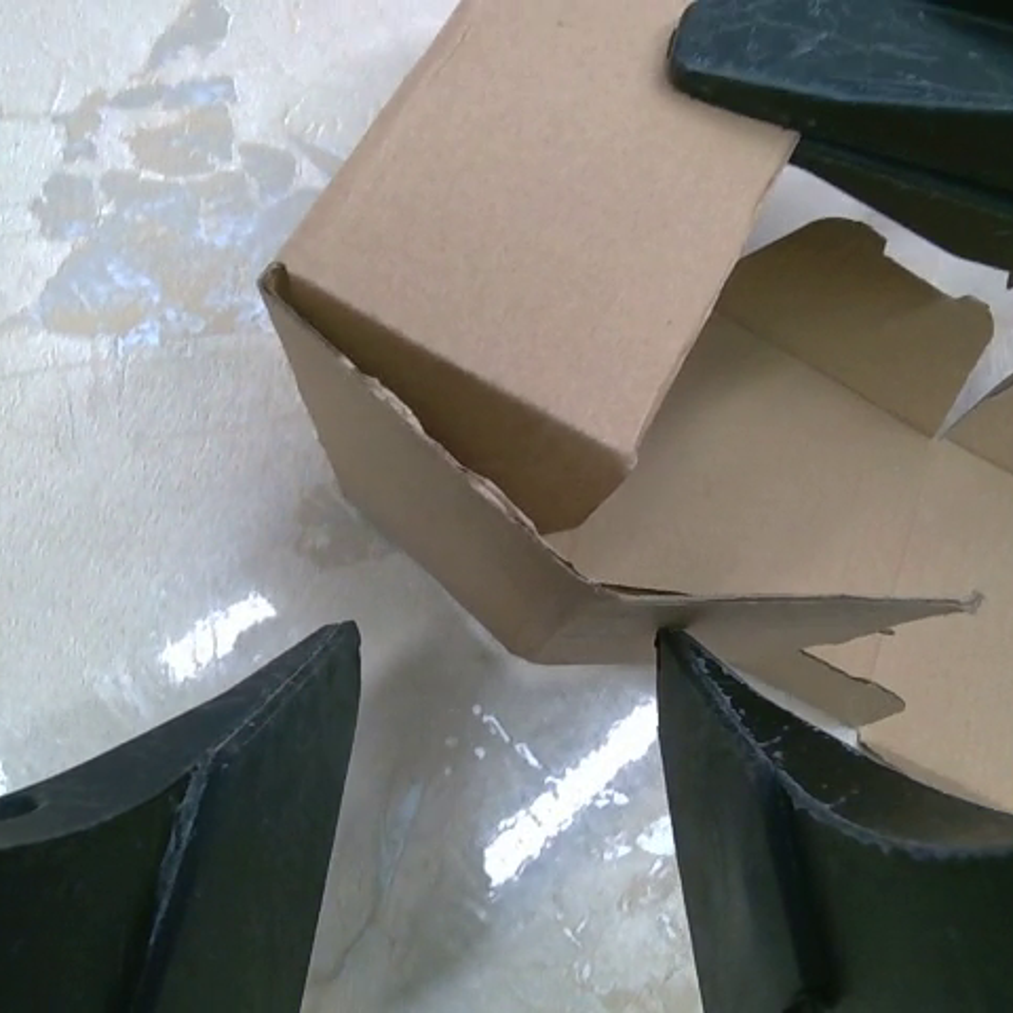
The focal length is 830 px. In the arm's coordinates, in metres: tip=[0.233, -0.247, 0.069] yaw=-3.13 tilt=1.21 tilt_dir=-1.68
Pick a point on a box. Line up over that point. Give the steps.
Box: at (629, 431)
Going straight down, the gripper lands at: (442, 693)
Gap right in the image ≈ 0.005 m
Gap up in the image ≈ 0.023 m
Image right, in the arm's axes = (cos(yaw), sin(yaw)) = (cos(-3.13), sin(-3.13)) = (-1.000, -0.012)
Image up, in the arm's axes = (-sin(yaw), cos(yaw)) = (0.012, -1.000)
Move = gap right * image right + gap up * image up = 0.005 * (-1.000, -0.012) + 0.023 * (0.012, -1.000) = (-0.005, -0.023) m
Target = tip + move = (0.233, -0.247) + (-0.005, -0.023) = (0.228, -0.270) m
Distance to move = sqrt((-0.005)^2 + (-0.023)^2) = 0.024 m
Already lined up (within 0.02 m)? 0.024 >= 0.02, so no
